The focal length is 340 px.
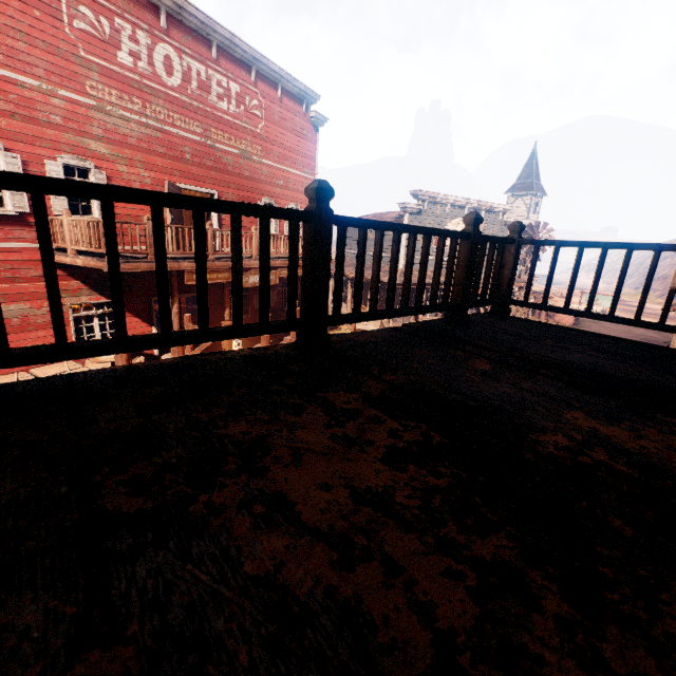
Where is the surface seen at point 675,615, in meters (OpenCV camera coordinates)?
(0.76, 0.62, 0.76)

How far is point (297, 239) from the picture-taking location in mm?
2137

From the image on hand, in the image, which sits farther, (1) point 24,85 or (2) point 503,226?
(2) point 503,226

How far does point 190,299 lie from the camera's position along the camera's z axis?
22.9m

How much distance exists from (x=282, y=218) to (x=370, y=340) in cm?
120

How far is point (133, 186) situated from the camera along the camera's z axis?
11031mm

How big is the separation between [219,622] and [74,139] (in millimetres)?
12887

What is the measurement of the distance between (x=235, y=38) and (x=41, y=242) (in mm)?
16055

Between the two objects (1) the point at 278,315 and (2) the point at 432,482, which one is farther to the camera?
(1) the point at 278,315

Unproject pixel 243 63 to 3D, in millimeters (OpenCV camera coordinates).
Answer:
(-3833, -11112, 13703)

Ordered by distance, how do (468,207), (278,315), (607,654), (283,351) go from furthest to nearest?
(468,207)
(278,315)
(283,351)
(607,654)

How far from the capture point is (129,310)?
11664mm

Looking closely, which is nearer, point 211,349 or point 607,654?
point 607,654

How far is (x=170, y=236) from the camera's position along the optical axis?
11.2 m

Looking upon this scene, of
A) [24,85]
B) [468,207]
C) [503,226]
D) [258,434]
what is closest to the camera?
[258,434]

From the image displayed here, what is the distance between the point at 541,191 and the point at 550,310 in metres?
50.9

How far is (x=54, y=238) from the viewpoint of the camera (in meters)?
9.34

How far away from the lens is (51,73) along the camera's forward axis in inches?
347

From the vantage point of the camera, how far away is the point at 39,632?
2.10ft

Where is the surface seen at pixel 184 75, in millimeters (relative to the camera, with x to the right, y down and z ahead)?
(-5350, -9137, 11766)

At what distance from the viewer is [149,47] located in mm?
10656

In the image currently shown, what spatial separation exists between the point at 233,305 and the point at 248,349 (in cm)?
43

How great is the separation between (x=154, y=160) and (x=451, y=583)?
14.1m
